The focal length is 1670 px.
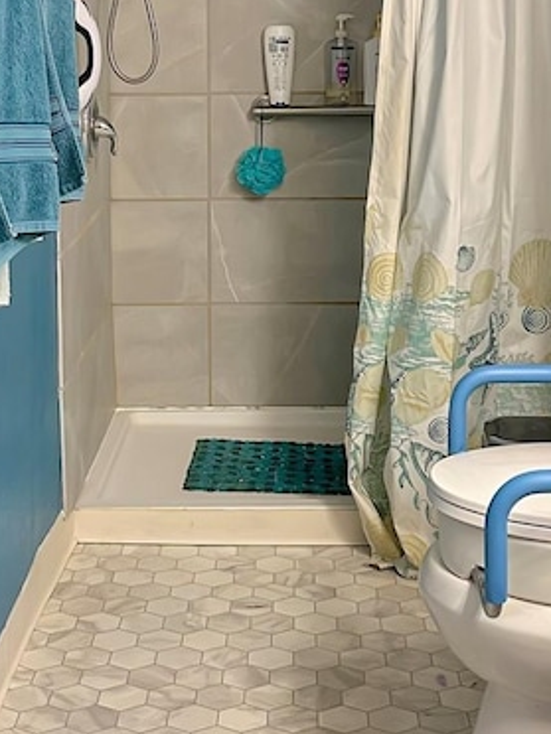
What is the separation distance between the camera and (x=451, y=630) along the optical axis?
2435mm

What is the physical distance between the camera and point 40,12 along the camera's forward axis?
2.45 m

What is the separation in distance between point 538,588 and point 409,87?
63.6 inches

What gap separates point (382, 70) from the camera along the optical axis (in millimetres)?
3674

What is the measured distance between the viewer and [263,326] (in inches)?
191

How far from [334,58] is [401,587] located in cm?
165

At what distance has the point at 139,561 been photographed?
12.7 ft

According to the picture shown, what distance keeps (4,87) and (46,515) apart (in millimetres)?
1534

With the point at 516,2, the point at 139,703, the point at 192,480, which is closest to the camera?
the point at 139,703

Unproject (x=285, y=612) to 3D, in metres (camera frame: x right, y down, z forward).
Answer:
(0.02, 0.52, 3.51)

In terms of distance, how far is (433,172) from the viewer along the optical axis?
364 centimetres

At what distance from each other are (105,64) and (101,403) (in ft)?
3.11

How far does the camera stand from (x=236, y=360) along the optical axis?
4875 millimetres

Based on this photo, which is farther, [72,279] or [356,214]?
[356,214]

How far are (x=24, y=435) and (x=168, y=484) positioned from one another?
0.96 m

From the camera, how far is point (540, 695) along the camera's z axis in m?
2.35

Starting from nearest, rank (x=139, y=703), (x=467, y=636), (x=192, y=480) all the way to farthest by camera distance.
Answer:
1. (x=467, y=636)
2. (x=139, y=703)
3. (x=192, y=480)

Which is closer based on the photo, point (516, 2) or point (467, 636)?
point (467, 636)

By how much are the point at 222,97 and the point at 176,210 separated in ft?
1.12

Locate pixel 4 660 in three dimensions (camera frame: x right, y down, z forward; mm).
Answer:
(-502, 543, 3076)

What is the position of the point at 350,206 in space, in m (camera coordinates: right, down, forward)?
(0.21, -0.46, 4.79)

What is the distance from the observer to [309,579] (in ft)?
12.3
